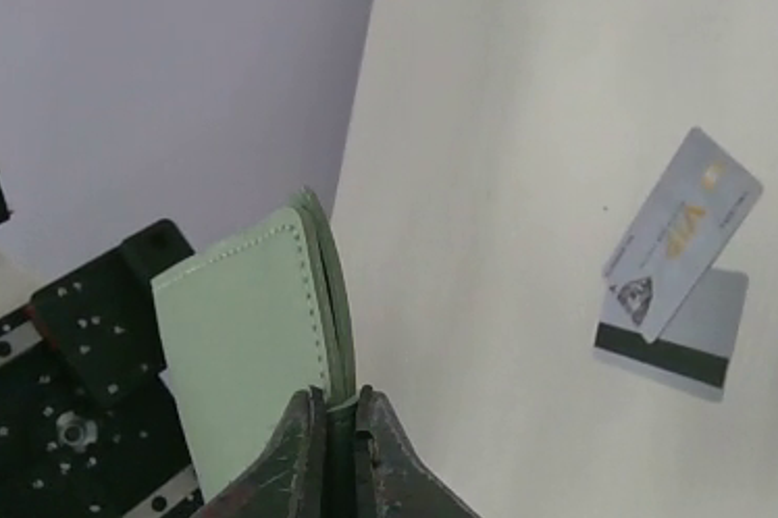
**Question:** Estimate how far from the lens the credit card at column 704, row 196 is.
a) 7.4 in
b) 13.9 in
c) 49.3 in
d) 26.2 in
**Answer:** b

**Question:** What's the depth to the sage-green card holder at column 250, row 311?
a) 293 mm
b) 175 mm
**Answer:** b

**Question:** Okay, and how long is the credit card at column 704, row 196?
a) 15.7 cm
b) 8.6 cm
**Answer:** b

